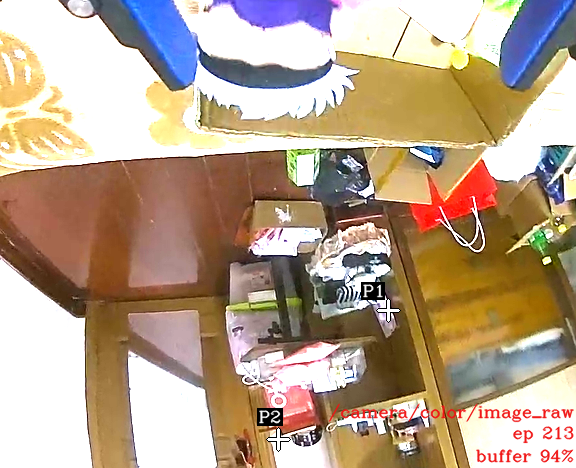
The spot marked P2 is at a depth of 152 centimeters.
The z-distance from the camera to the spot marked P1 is 138 centimeters.
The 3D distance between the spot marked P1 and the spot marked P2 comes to 77 centimeters.
